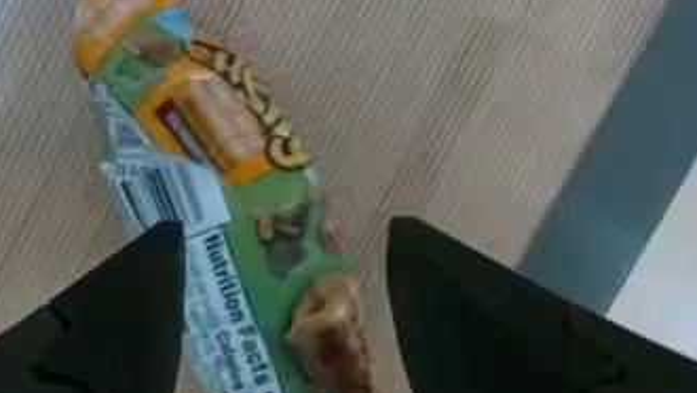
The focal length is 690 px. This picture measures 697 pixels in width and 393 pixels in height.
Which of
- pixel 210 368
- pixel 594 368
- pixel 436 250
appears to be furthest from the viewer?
pixel 210 368

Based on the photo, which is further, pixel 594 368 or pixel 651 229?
pixel 651 229

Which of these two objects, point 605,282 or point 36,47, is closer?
point 36,47

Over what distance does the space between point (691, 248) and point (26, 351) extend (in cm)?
16.3

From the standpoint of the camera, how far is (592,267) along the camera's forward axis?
176mm

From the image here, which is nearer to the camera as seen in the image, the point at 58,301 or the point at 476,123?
the point at 58,301

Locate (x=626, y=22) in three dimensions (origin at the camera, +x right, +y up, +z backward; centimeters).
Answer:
(6.2, 4.0, -16.3)

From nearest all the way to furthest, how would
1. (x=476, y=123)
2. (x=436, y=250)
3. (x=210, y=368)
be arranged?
(x=436, y=250)
(x=210, y=368)
(x=476, y=123)

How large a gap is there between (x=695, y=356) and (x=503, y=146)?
7.5 centimetres

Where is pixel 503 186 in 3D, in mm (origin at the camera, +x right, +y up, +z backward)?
(35, 3, -166)

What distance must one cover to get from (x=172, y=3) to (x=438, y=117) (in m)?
0.065

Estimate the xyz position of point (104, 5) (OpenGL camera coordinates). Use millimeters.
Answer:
(-45, 35, -118)

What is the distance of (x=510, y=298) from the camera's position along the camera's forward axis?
0.268 ft

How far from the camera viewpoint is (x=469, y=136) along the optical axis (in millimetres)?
161

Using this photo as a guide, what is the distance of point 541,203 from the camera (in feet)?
0.554

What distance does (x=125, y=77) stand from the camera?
117 millimetres

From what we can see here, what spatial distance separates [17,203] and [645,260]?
146 mm

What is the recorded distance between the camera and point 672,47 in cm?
16.8

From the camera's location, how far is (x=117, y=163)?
0.396ft

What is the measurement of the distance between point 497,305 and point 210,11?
0.090 metres

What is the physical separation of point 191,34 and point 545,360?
85 mm

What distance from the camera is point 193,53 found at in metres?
0.121

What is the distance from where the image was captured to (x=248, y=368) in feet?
0.429
